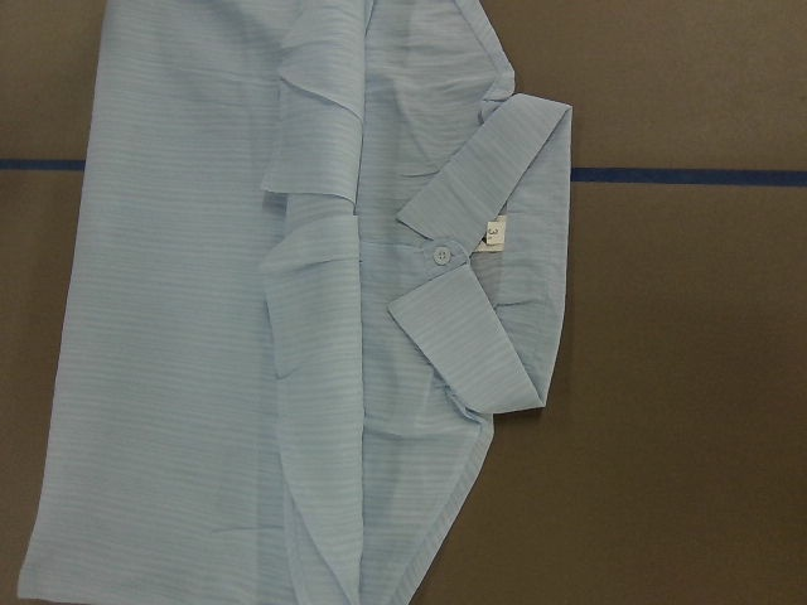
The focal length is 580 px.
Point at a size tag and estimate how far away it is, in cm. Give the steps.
Position in the image: (494, 236)
Endpoints: (489, 250), (494, 219)
Apparent size = sqrt((494 - 489)^2 + (250 - 219)^2) = 31 px
True size: about 2.2 cm
Depth = focal length * true size / apparent size = 580 * 2.2 / 31 = 41.2 cm
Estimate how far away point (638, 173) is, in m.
0.375
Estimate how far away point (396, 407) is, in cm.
39.1
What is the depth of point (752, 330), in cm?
34.1
